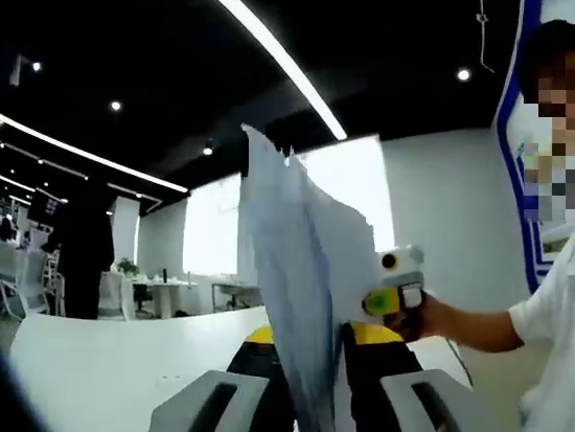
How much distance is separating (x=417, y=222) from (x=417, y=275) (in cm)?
226.3

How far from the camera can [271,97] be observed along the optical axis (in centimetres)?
240.0

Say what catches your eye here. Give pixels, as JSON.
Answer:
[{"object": "white table", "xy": [100, 365]}]

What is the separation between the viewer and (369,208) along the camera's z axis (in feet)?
8.256

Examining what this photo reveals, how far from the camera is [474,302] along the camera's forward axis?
5.158 ft

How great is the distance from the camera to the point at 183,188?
4.336m

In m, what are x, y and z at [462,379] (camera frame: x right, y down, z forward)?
(0.342, 0.342, 0.245)

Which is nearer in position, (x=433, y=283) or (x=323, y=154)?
(x=433, y=283)

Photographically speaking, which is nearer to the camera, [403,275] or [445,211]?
[403,275]

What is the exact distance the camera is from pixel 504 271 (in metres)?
1.419

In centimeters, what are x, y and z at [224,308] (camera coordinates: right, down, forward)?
(-100.5, 138.5, 307.3)

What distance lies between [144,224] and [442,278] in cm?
771.3

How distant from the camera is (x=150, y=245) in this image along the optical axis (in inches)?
223.48

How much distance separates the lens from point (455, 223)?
189.8 centimetres

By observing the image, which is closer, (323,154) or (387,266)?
(387,266)

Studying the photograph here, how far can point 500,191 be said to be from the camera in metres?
1.602

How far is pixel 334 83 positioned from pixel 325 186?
4.477 ft

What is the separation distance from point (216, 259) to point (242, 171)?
66.07 inches
